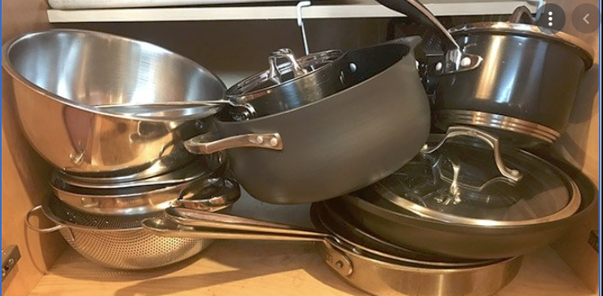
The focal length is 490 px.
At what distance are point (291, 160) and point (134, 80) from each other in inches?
17.5

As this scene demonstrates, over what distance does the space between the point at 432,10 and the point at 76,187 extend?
627 mm

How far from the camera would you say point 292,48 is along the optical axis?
104cm

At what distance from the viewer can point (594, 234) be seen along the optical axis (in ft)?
2.41

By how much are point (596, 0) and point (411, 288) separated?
1.69 ft

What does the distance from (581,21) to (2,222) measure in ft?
3.05

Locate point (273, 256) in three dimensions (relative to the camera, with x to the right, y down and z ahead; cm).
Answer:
(-5, 19, 84)

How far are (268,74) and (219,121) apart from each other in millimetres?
140

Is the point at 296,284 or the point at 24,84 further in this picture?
the point at 296,284

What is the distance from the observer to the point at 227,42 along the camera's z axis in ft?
3.43

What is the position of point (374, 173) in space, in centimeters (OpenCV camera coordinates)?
(10, 3, 64)

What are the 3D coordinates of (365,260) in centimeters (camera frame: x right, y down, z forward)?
(9, 16, 69)

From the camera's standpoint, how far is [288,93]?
689 millimetres

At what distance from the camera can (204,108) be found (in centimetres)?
82

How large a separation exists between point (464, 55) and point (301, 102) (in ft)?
0.81

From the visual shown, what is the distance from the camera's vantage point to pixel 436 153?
845mm

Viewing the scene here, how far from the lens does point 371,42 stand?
40.1 inches

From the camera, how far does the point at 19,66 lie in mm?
757

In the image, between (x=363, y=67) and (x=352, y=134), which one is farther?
(x=363, y=67)

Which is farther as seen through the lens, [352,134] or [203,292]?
[203,292]

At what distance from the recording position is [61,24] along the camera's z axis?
2.91ft
